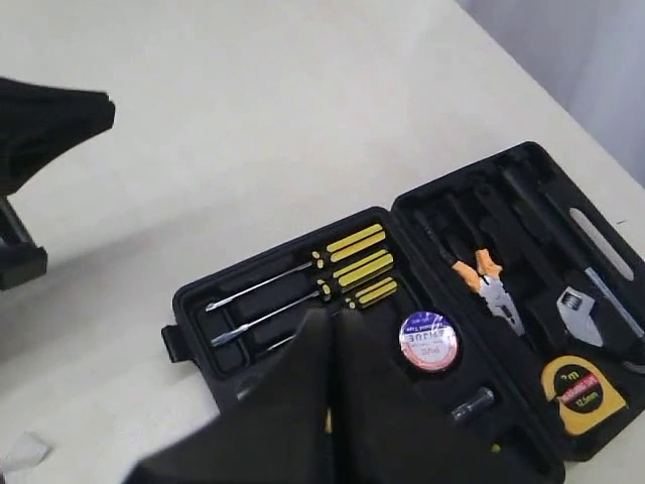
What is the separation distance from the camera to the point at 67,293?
0.41 metres

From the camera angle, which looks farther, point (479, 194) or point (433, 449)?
point (479, 194)

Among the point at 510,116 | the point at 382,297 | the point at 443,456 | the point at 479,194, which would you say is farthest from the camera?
the point at 510,116

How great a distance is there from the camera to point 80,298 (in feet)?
1.35

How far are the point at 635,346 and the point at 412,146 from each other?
0.29 metres

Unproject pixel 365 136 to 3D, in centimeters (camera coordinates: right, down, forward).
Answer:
(4.9, -9.6, 55.7)

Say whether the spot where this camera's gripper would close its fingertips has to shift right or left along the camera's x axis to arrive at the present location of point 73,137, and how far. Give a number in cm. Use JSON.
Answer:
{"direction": "left", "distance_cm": 15.7}

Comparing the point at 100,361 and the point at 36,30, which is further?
the point at 36,30

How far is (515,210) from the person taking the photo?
0.51 metres

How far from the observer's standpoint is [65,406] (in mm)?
372

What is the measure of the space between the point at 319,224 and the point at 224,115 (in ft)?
0.53

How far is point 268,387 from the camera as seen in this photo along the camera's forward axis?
8.0 cm

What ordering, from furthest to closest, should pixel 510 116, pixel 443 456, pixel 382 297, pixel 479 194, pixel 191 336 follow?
pixel 510 116, pixel 479 194, pixel 382 297, pixel 191 336, pixel 443 456

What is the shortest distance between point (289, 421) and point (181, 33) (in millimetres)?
592

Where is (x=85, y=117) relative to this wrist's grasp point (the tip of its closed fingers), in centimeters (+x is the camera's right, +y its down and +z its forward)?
(-14.7, -9.8, 18.9)

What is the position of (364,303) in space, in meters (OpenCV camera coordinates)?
(0.037, 0.070, 0.431)

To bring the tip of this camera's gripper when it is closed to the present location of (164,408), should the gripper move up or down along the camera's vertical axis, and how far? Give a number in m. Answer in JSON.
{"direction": "down", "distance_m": 0.109}

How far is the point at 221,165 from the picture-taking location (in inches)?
19.80

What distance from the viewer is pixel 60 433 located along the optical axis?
363 mm

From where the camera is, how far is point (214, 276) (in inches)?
16.30

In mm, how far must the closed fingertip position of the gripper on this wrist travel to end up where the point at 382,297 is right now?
331

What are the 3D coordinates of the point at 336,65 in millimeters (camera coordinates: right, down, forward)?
(17, -191, 604)

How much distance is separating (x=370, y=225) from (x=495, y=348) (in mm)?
154

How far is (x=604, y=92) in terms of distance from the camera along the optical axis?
36.32 inches

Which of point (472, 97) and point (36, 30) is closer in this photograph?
point (36, 30)

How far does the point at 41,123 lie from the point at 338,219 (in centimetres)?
27.8

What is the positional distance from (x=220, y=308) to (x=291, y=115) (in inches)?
9.51
